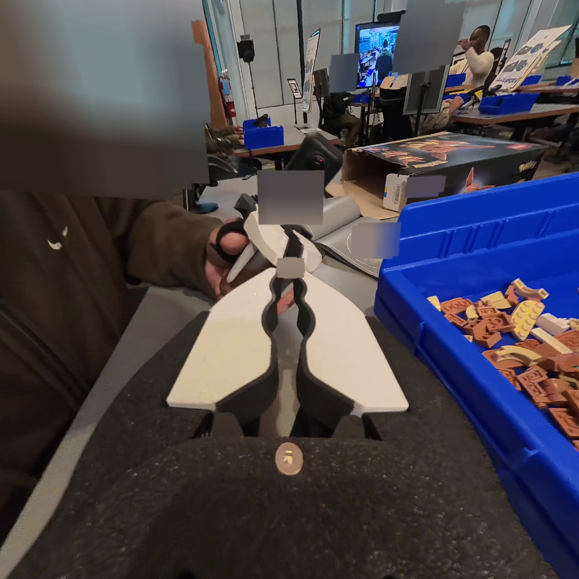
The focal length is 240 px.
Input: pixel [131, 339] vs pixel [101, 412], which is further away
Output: pixel [131, 339]
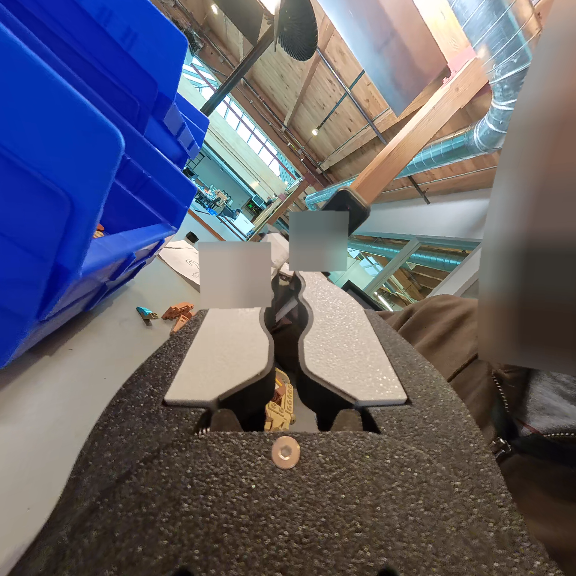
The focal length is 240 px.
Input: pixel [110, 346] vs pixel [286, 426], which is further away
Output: pixel [286, 426]
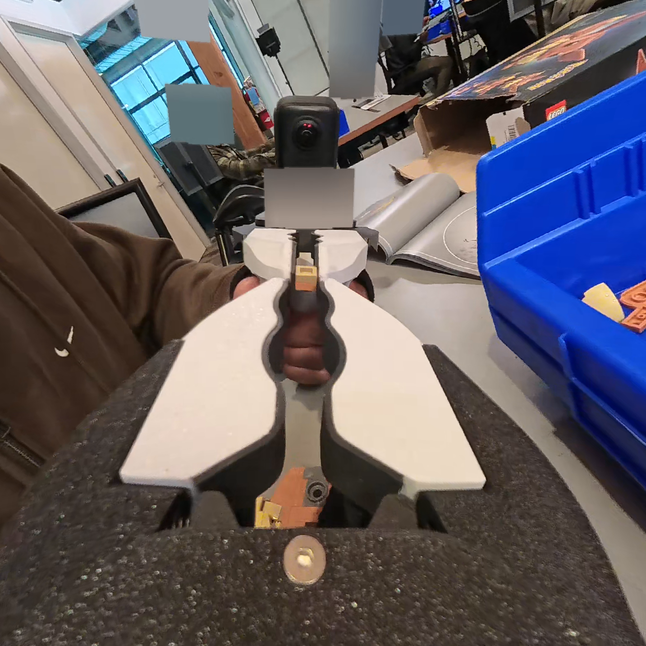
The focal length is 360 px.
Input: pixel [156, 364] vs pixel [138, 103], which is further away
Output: pixel [138, 103]
